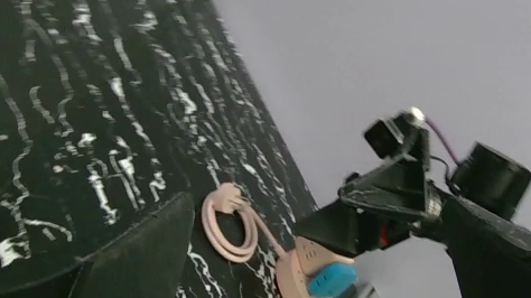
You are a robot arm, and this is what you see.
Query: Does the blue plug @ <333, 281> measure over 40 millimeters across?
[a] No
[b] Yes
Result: b
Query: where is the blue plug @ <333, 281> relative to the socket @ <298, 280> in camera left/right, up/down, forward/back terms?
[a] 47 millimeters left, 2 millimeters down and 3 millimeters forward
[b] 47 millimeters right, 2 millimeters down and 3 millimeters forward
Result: b
